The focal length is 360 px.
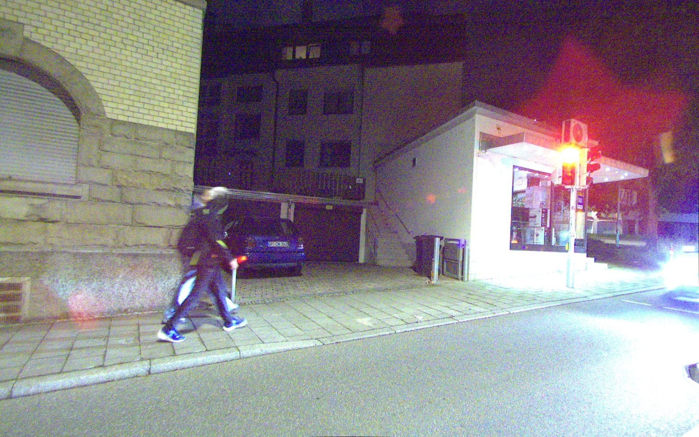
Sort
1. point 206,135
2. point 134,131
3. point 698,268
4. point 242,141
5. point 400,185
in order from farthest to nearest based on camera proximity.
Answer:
point 206,135, point 242,141, point 400,185, point 698,268, point 134,131

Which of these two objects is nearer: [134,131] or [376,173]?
[134,131]

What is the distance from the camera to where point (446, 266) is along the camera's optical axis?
9.74 meters

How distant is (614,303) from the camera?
694 cm

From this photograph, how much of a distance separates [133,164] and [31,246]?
160 cm

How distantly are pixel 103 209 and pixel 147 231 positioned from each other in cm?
62

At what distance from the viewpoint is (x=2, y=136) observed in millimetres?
4699

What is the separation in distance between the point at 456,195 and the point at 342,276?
146 inches

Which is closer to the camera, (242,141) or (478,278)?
(478,278)

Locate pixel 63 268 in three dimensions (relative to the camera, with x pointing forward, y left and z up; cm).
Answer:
(481, 388, -61)

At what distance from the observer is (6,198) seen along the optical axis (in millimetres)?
4563

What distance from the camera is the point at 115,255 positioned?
16.9 feet

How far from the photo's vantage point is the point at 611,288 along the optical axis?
840cm

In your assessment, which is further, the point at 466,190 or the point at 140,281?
the point at 466,190

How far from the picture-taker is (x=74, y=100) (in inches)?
194

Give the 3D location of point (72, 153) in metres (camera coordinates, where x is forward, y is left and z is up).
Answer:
(4.97, 3.87, 0.90)

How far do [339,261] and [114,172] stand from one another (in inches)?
327

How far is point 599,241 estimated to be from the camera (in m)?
23.4

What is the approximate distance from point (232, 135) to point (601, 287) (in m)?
17.9

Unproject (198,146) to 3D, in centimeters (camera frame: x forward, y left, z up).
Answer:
(2109, 903, 421)

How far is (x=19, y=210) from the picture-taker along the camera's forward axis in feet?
15.2

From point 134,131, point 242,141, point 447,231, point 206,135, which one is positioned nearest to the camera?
point 134,131

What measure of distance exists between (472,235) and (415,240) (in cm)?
163
